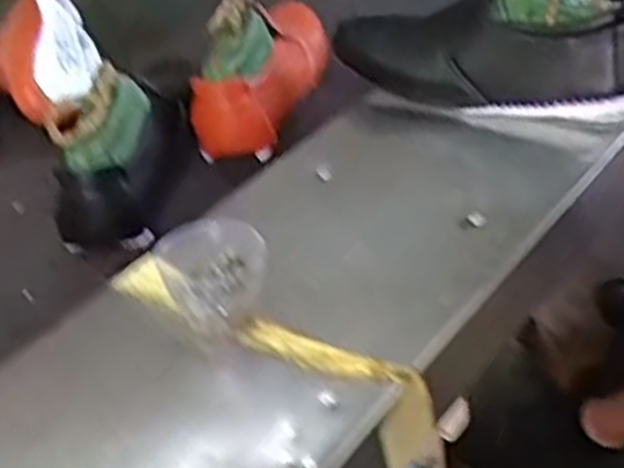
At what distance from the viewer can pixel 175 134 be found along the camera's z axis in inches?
31.53

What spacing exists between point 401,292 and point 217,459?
0.158 metres

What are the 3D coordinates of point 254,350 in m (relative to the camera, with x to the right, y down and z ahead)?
(-0.034, 0.069, 0.548)

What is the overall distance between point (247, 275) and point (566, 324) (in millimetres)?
899

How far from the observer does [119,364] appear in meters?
0.554

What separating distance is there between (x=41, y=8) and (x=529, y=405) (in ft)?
2.872

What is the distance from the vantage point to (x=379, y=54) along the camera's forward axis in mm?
773

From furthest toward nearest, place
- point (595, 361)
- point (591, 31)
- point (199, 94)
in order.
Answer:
point (595, 361) → point (199, 94) → point (591, 31)

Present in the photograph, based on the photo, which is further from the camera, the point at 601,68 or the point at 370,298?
the point at 601,68

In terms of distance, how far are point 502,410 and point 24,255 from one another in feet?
2.844

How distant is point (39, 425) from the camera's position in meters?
0.524

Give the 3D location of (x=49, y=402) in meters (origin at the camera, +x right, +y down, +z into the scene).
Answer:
(-0.150, 0.097, 0.538)

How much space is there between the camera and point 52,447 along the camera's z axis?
1.670 feet

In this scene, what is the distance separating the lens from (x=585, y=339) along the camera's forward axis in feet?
4.376

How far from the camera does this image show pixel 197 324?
560mm

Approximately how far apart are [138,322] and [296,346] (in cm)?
10.6

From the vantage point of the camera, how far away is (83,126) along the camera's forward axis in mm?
714

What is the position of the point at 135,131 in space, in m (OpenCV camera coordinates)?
(-0.138, -0.081, 0.731)

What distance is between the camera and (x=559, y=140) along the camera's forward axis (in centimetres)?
72.4

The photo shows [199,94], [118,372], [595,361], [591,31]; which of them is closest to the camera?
[118,372]

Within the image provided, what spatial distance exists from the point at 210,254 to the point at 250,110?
0.795 feet

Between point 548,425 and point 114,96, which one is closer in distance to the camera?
point 114,96

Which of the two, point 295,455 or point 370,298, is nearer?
point 295,455
